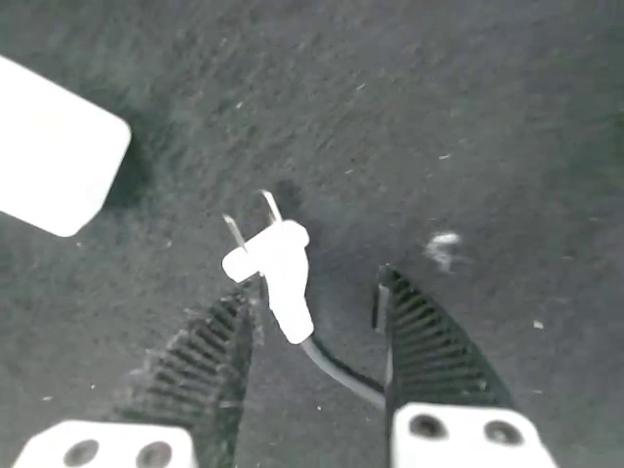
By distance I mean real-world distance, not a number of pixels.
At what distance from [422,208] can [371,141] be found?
0.086 feet

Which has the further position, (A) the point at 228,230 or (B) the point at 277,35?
(A) the point at 228,230

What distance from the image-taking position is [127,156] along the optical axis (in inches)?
4.93

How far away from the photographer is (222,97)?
0.119m

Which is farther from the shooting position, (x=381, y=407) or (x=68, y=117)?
(x=381, y=407)

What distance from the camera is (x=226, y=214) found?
13.3 centimetres

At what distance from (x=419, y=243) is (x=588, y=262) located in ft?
0.184

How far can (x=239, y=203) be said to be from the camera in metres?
0.131

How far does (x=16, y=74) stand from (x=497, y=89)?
121 mm

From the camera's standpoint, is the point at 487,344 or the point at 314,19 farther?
the point at 487,344

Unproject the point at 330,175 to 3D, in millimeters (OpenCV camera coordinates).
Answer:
(7, -15, 129)

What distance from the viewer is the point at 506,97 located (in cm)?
12.2

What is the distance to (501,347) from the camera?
0.155 metres

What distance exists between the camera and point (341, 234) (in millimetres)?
136

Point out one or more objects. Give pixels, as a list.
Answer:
- white two-prong plug (276, 268)

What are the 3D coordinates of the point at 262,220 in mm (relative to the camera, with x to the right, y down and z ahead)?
(-13, -2, 134)

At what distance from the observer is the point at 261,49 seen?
0.115m

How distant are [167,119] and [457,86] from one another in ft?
0.260
